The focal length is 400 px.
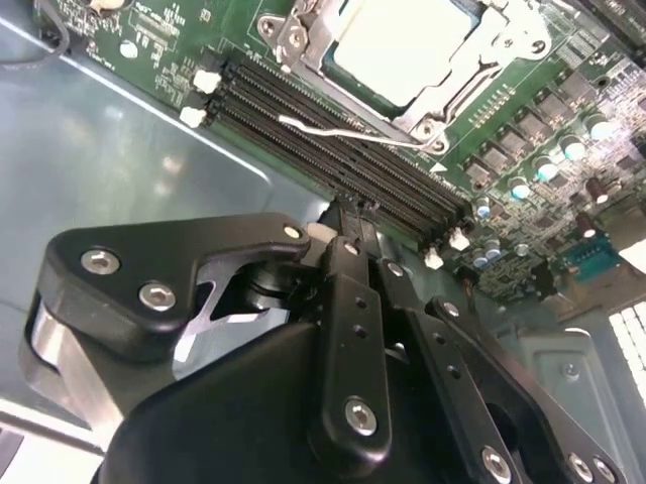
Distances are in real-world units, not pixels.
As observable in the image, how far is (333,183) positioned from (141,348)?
0.16m

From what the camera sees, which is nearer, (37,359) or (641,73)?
(37,359)

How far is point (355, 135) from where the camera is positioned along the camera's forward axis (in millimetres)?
192

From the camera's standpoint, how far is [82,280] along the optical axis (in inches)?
2.55

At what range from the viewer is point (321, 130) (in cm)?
19.6

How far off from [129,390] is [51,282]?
22mm

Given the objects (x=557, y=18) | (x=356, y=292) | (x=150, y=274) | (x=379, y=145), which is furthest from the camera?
(x=379, y=145)

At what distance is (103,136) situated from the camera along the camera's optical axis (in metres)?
0.17

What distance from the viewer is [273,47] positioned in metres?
0.17

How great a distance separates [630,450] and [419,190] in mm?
144

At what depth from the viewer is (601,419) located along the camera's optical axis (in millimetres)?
170

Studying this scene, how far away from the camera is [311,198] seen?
0.22m

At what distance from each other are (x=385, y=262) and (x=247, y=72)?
0.11 metres

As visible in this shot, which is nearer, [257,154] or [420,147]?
[420,147]

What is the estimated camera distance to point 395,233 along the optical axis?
0.769ft

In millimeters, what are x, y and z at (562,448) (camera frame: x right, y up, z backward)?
(48, -41, -79)

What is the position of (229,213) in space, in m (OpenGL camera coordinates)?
(-0.043, 0.013, -0.187)
